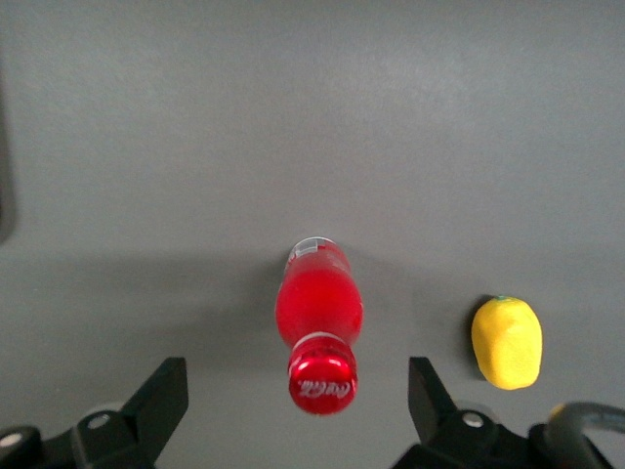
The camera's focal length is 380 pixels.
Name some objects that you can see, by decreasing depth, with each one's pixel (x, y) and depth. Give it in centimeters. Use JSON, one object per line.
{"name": "yellow lemon", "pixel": [507, 333], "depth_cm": 30.1}
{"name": "red soda bottle", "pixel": [318, 307], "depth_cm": 18.5}

